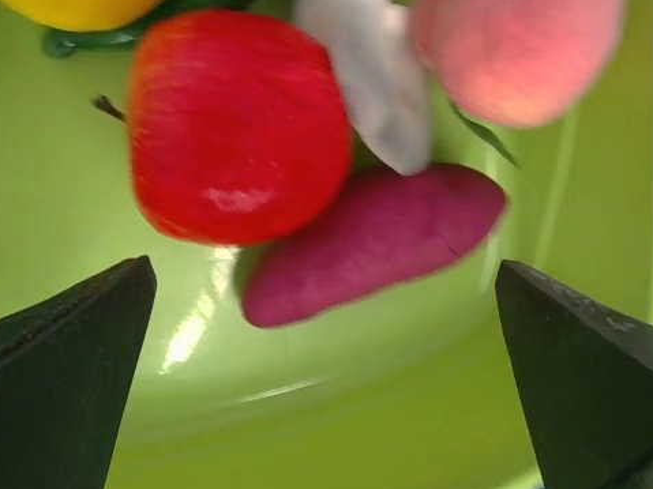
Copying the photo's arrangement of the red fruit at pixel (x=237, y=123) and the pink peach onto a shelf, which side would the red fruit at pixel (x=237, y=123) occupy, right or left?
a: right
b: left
b

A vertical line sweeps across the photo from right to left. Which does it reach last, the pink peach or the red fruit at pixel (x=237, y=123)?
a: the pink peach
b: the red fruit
b

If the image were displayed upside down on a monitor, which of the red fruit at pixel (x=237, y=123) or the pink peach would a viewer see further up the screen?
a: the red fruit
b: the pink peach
a

